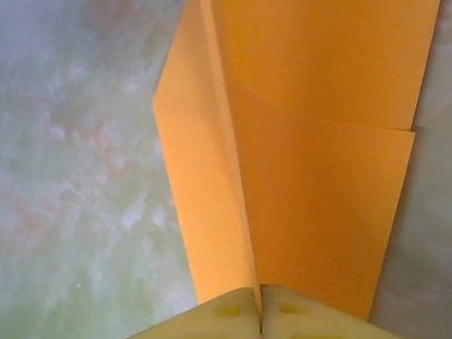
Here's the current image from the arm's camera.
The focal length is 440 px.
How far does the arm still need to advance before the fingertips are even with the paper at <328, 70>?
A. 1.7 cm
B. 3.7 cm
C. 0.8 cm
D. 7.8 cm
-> B
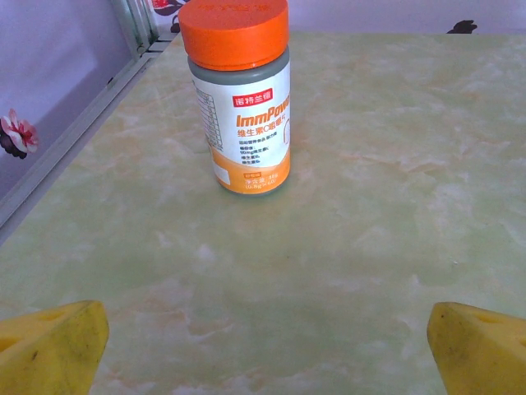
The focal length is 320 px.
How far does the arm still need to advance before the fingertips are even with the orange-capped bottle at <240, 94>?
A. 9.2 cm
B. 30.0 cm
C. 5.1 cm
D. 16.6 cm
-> A
